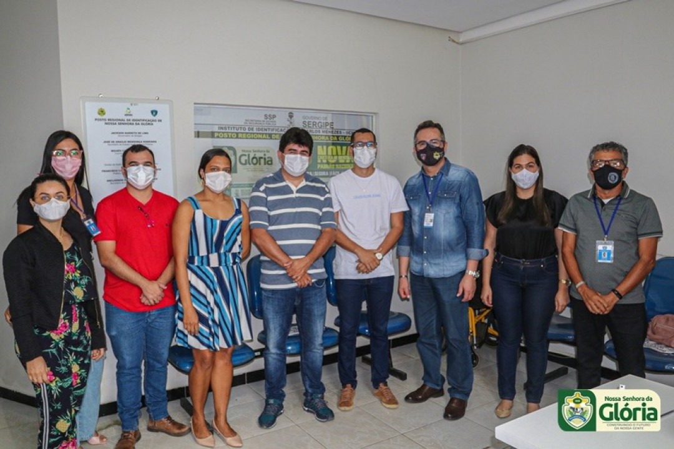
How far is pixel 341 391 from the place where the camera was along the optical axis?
3.55m

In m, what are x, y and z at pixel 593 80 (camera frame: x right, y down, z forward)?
(1.90, -1.06, 3.93)

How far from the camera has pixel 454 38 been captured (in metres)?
4.85

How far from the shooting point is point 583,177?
4.04 meters

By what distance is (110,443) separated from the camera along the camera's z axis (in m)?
3.03

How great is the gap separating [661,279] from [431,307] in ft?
4.97

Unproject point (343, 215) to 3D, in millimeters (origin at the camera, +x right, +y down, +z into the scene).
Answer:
(41, -57, 3357)

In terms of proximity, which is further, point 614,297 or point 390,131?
point 390,131

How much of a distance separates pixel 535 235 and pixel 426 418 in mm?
1312

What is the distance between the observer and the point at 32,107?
3320mm

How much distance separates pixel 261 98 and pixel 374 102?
104 centimetres

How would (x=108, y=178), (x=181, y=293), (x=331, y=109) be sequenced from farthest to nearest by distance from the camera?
1. (x=331, y=109)
2. (x=108, y=178)
3. (x=181, y=293)

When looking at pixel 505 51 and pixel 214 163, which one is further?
pixel 505 51

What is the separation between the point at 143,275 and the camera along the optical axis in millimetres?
2797

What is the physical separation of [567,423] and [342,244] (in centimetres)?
190

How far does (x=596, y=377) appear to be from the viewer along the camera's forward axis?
9.91ft

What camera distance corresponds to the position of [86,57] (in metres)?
3.16

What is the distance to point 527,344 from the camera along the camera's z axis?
316 centimetres

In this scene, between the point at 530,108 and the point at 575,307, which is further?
the point at 530,108

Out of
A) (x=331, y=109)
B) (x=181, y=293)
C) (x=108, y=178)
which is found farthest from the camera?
(x=331, y=109)

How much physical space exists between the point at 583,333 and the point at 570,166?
5.27 feet

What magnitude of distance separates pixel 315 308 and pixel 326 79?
1.89m

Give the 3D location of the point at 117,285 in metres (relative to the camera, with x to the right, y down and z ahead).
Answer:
(-1.16, 0.32, 2.80)
